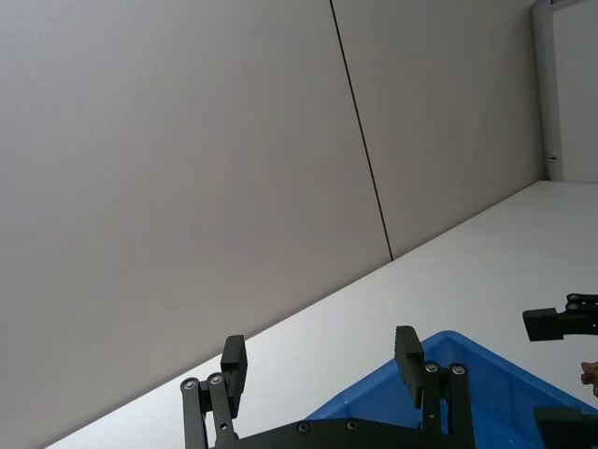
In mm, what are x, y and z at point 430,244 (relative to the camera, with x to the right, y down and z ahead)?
(235, 47, 666)

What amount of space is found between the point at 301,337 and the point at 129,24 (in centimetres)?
45.0

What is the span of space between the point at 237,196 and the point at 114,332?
0.231 meters

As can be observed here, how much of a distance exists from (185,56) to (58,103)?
0.510 feet

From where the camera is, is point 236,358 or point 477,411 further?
point 477,411

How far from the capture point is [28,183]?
0.404 m

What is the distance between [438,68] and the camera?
0.625 meters

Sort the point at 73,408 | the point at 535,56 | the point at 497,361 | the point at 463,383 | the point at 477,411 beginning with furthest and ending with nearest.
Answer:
1. the point at 535,56
2. the point at 73,408
3. the point at 477,411
4. the point at 497,361
5. the point at 463,383

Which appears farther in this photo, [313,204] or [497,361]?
[313,204]

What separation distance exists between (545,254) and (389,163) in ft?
0.890

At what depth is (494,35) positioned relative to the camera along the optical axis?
25.97 inches

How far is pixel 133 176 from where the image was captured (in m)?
0.451

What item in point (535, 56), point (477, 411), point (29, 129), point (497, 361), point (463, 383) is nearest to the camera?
point (463, 383)

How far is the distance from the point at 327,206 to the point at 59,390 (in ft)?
1.387

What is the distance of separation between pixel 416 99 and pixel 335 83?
156mm

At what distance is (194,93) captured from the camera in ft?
1.542

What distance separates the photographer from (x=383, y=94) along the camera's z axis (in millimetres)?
591

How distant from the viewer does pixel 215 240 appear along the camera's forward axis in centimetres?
49.9

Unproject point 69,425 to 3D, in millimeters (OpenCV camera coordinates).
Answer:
(-283, 252, 446)

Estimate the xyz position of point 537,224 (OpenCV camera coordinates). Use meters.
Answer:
(0.407, 0.011, 0.628)

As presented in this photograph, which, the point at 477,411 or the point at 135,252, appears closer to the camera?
the point at 477,411

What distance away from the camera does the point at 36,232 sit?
0.409 meters

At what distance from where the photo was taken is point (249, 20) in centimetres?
48.7
